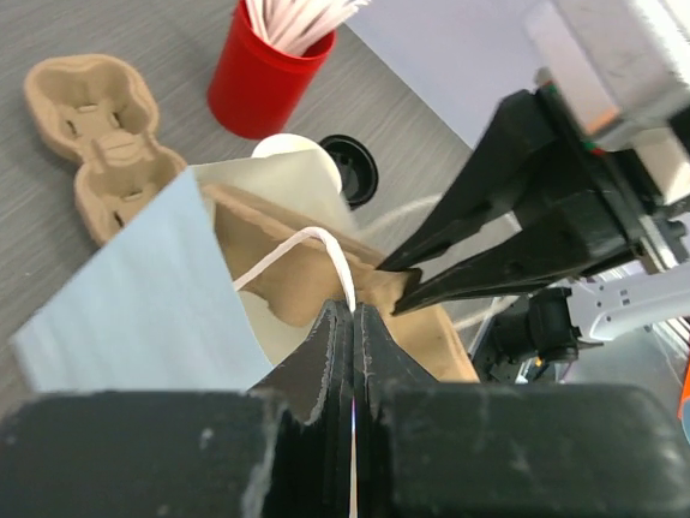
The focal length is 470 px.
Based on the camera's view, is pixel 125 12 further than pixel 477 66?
No

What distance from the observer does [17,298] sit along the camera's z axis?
1.413 ft

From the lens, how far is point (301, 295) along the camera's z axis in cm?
22.5

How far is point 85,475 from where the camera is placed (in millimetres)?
31

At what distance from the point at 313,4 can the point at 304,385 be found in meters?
0.512

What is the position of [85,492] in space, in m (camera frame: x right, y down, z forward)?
(-0.017, 0.015, 0.031)

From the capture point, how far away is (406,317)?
26.0cm

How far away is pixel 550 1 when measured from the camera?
0.351ft

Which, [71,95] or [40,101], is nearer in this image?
[40,101]

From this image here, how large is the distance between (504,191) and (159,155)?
385 millimetres

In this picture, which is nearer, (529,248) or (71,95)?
(529,248)

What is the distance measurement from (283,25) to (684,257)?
481 mm

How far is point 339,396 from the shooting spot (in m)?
0.078

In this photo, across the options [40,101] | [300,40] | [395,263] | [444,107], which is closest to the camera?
[395,263]

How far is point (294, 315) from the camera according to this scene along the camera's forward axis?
0.233 meters

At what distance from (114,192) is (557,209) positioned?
1.434 ft

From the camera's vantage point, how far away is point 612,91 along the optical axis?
0.100 m

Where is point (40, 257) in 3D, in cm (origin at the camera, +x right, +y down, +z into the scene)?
(-28.7, -0.1, 45.0)

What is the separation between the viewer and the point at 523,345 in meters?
0.609

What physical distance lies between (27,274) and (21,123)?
0.162 meters

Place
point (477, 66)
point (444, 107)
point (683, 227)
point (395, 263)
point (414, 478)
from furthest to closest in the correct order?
1. point (444, 107)
2. point (477, 66)
3. point (395, 263)
4. point (683, 227)
5. point (414, 478)

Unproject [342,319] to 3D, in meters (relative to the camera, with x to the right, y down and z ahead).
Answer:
(-0.001, 0.016, 0.123)

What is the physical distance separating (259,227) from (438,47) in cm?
62.7
